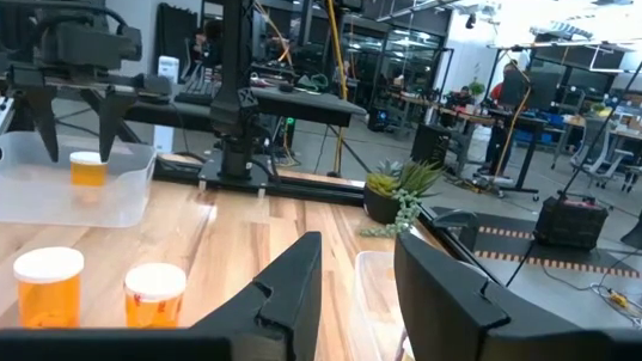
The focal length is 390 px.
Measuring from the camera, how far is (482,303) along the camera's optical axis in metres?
0.066

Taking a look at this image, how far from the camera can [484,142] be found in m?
4.374

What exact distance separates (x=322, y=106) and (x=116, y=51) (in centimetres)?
77.8

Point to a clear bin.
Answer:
(54, 190)

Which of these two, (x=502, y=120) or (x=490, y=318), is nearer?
(x=490, y=318)

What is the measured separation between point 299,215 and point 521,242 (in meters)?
2.975

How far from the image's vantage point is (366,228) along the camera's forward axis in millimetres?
649

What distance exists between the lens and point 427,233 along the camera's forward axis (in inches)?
26.70

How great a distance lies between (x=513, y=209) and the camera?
12.186ft

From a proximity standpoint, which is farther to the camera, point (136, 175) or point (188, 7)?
point (188, 7)

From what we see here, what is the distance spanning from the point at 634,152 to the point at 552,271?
9.174 feet

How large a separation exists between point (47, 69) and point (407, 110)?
196.50 inches

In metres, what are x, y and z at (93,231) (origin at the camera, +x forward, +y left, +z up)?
(0.465, 0.273, -0.061)

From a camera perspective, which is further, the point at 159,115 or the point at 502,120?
the point at 502,120

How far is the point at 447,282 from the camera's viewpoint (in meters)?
0.074

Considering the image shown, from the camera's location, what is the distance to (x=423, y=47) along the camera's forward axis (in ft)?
16.478

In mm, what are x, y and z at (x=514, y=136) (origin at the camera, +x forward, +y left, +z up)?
(3970, -2018, 455)

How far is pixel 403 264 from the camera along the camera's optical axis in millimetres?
97
